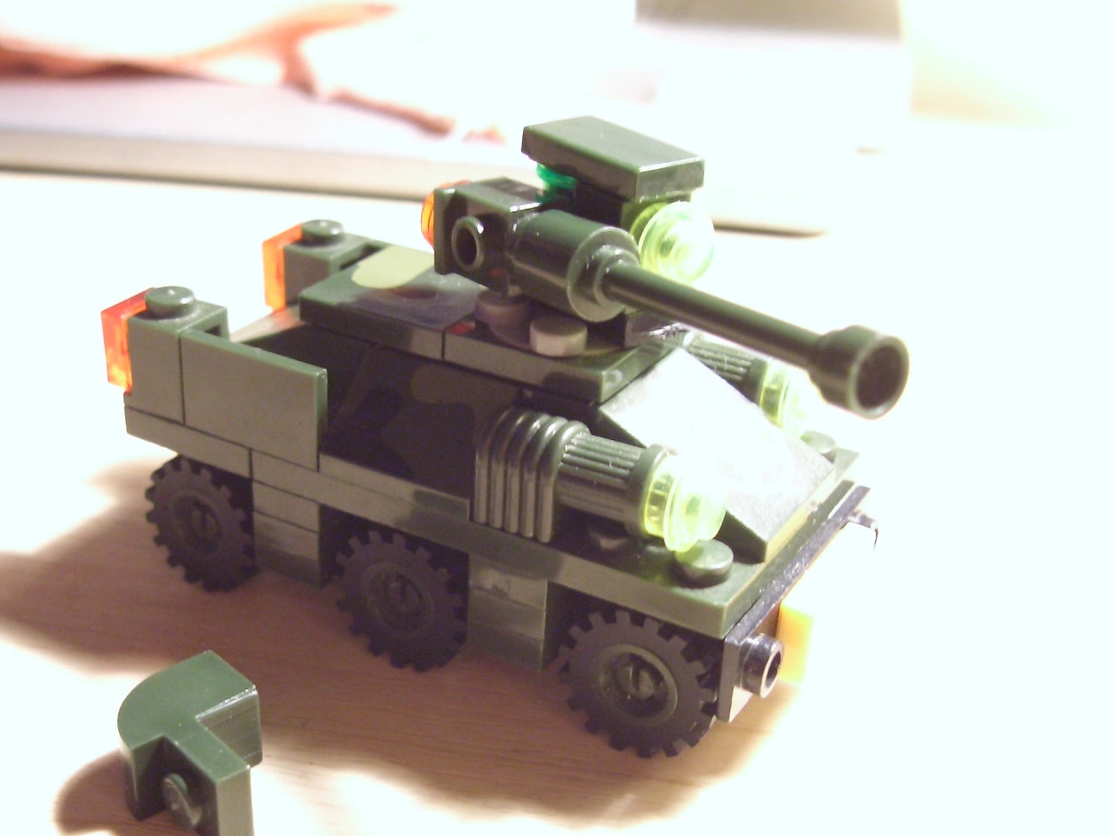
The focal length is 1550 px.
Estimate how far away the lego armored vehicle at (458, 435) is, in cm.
14.4
